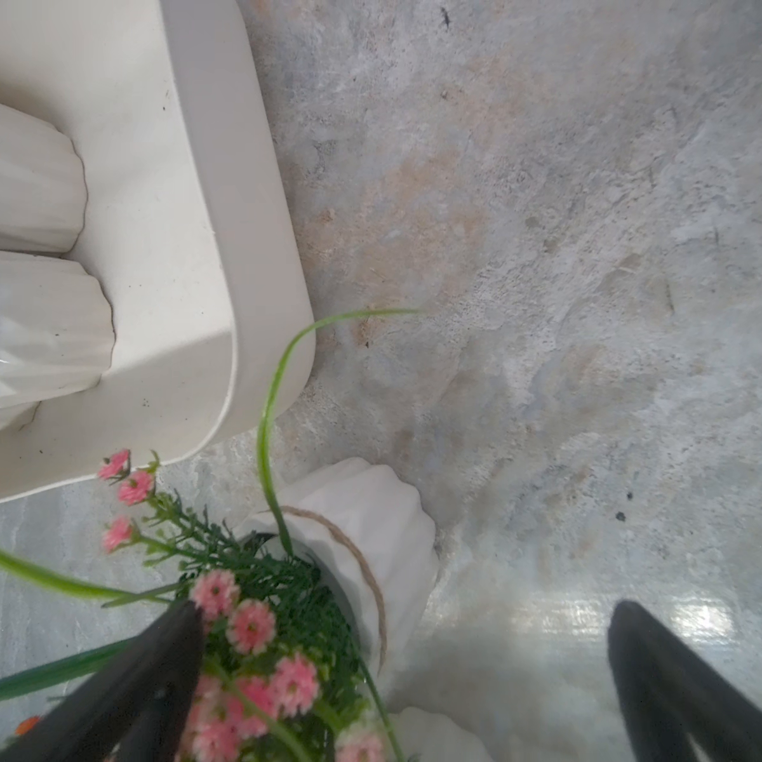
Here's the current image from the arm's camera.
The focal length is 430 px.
Does the pink-flowered pot near (377, 521) lie left or right of the jaws? left
Measured only along the gripper's pointing direction, how far away from the fingertips is the pink-flowered pot near (377, 521)? 72 mm
